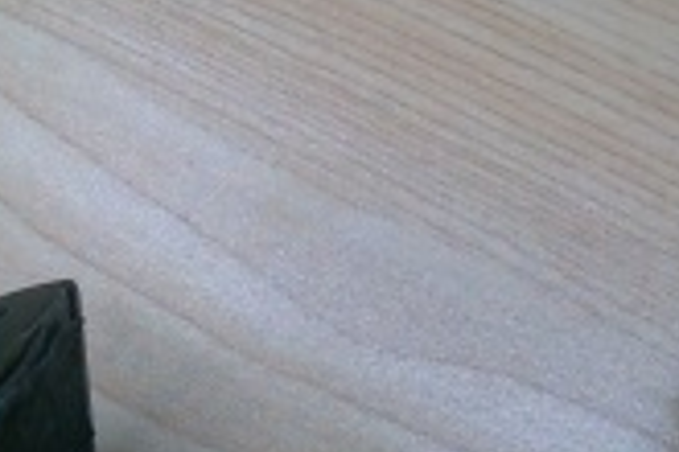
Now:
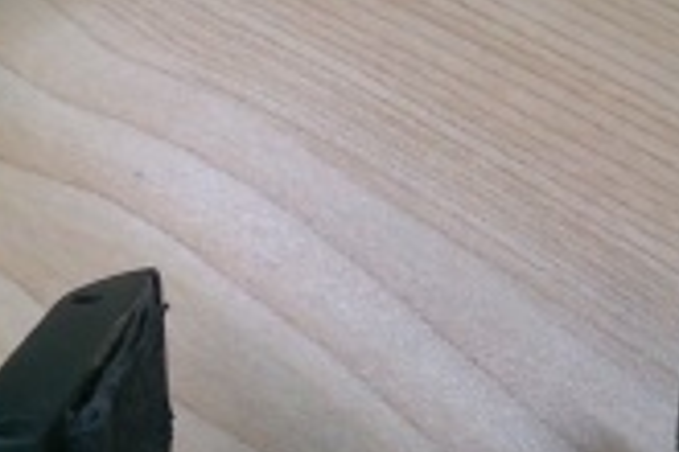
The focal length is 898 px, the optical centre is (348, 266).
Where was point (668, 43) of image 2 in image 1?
out of view
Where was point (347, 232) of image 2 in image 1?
out of view
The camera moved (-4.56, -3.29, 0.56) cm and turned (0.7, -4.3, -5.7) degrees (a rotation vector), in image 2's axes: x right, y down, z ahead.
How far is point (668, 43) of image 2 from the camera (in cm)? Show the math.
Match in image 1: out of view, so can't triangulate
Depth by eye ≈ 15.3 cm
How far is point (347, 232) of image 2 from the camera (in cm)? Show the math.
Match in image 1: out of view, so can't triangulate
Depth by eye ≈ 13.4 cm
